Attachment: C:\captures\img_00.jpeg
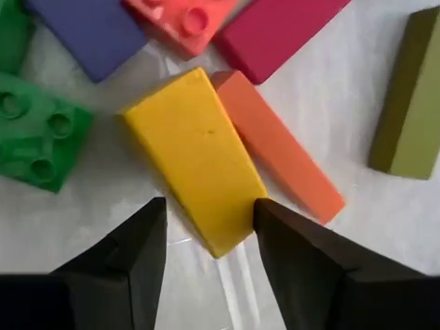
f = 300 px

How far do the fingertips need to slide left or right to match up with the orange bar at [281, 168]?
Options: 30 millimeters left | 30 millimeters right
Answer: 30 millimeters right
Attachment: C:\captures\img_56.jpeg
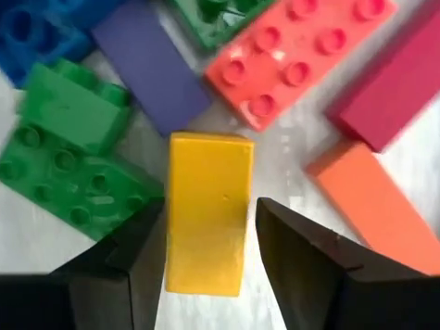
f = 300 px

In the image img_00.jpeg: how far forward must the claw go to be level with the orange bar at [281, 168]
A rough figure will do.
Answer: 14 millimeters
